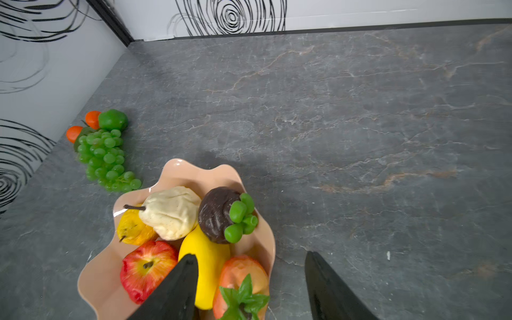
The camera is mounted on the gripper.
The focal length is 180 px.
Would the NumPy slice img[:, img.shape[1] // 2:] include the part of the fruit bowl located at (x=100, y=287)?

no

To come at the yellow lemon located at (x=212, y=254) from its side facing away from the gripper, should you approach it from its left or right, in the camera's view?

left

Using top-left origin pixel coordinates, which of the dark speckled oval fruit located at (x=217, y=201) or the yellow lemon has the maximum vertical coordinate?

the yellow lemon

Would the yellow lemon survive a crop that discards everything to the right of the gripper?

yes

Printing this photo line by line beginning at the top, would the yellow lemon start printing earlier than the dark speckled oval fruit located at (x=217, y=201)?

no

